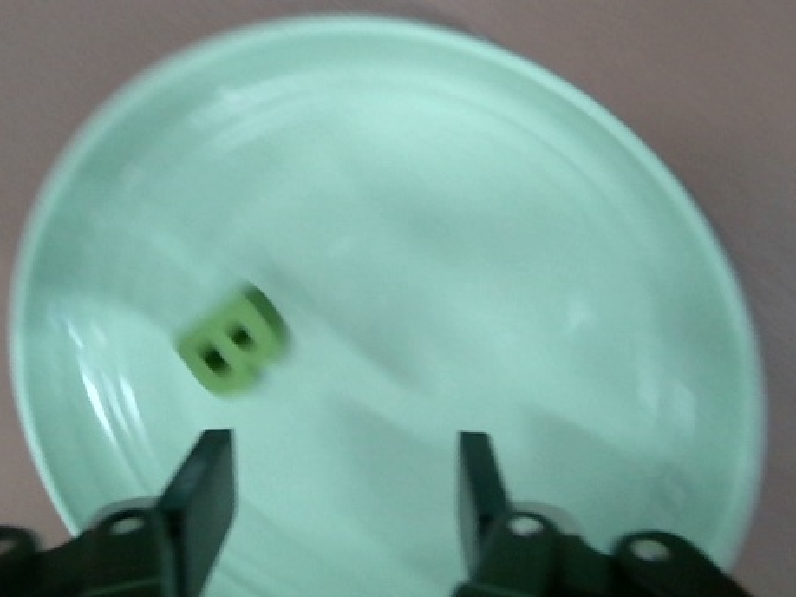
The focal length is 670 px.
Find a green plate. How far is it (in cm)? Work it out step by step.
Position in the image: (519, 262)
Edges: (19, 413), (716, 242)
Size in the image = √((716 - 19)² + (413 - 242)²) = 718 px
Physical size ≈ 19.5 cm
Distance = focal length · physical size / size in the image = 670 · 19.5 / 718 = 18.2 cm
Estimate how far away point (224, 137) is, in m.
0.184
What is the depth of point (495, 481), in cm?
13.4
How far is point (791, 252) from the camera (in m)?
0.170
